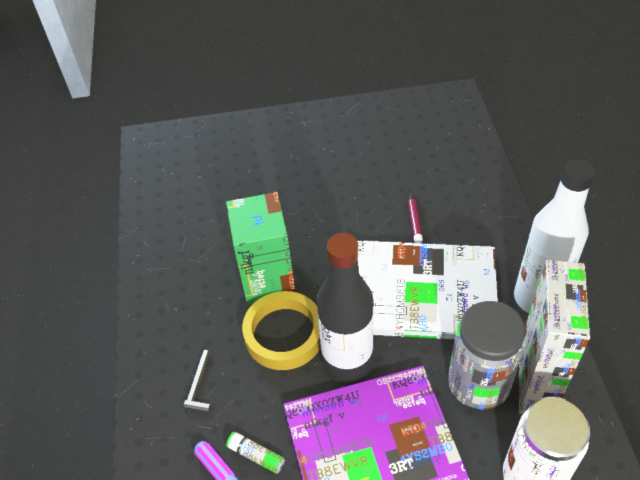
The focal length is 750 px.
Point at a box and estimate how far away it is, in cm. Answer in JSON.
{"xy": [261, 245], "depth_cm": 86.3}
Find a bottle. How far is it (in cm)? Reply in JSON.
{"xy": [556, 230], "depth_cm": 80.6}
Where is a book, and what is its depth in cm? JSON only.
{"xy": [425, 285], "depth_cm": 94.2}
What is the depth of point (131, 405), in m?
0.876
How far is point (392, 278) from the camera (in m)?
0.951
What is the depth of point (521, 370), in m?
0.857
